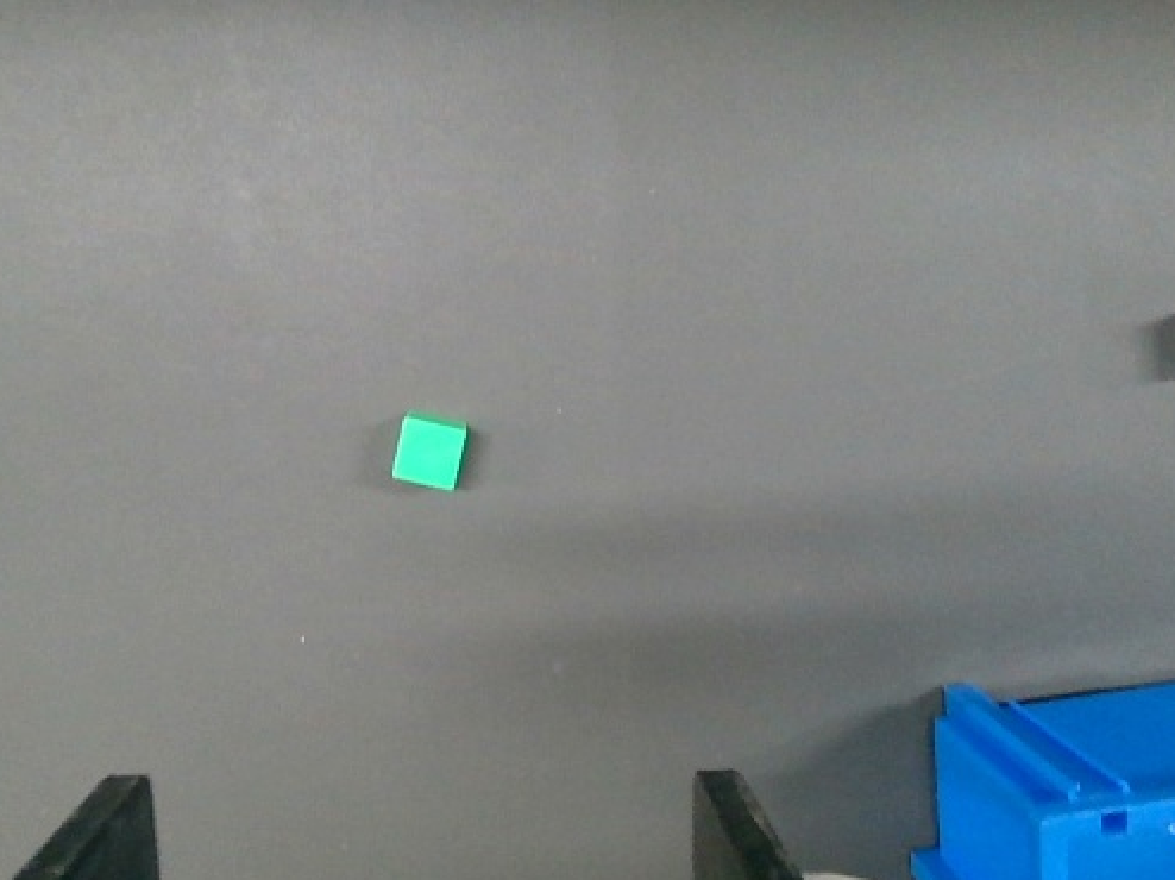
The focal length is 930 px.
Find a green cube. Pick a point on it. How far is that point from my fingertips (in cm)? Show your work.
Where the fingertips would meet: pixel (427, 834), depth ≈ 16.4 cm
Green cube: pixel (426, 457), depth ≈ 53.1 cm
Forward = object depth - fingertip depth = 53.1 - 16.4 = 36.7 cm
Right of the fingertips ≈ -2.3 cm
Down from the fingertips ≈ -7.8 cm
Total distance = sqrt(forward^2 + right^2 + down^2) = sqrt(36.7^2 + (-2.3)^2 + (-7.8)^2) = 37.6 cm
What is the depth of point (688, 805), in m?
0.596
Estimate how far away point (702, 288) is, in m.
0.545
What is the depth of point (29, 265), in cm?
53.0
